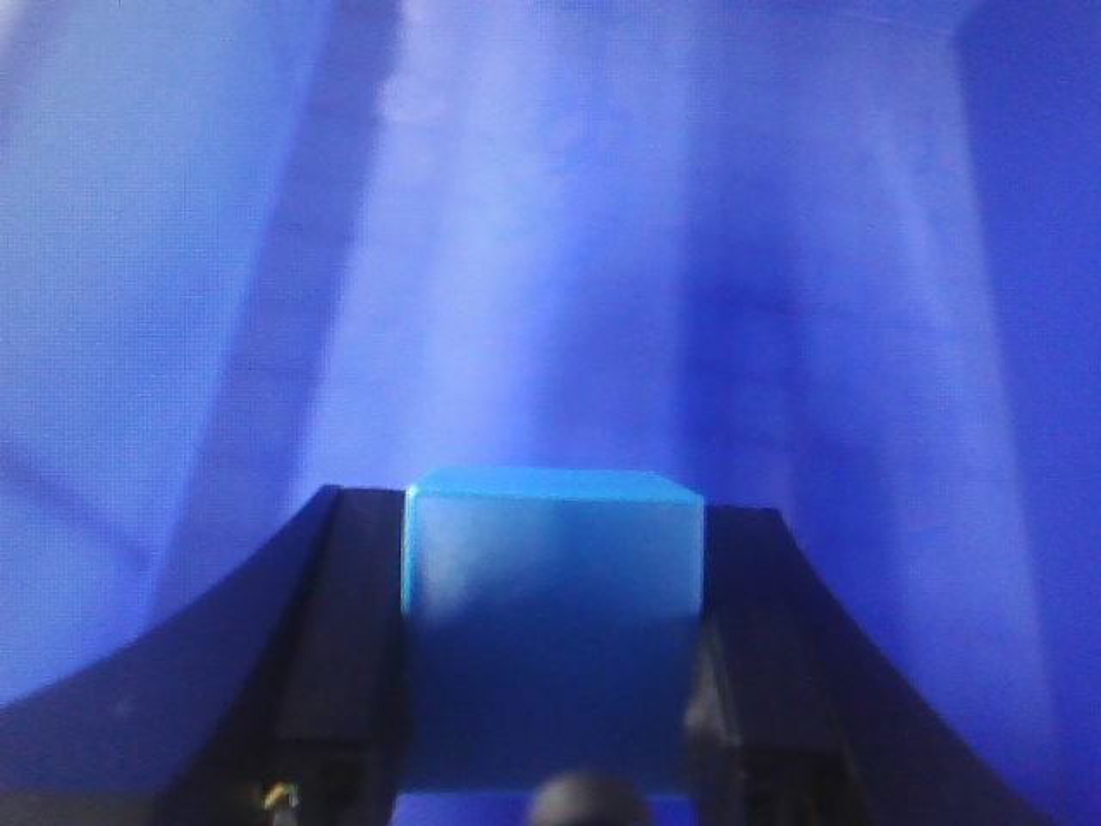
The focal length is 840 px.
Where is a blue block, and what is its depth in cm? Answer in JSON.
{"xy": [553, 584], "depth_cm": 9.3}
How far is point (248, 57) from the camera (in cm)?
29.8
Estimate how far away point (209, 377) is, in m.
0.299
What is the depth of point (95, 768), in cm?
5.7
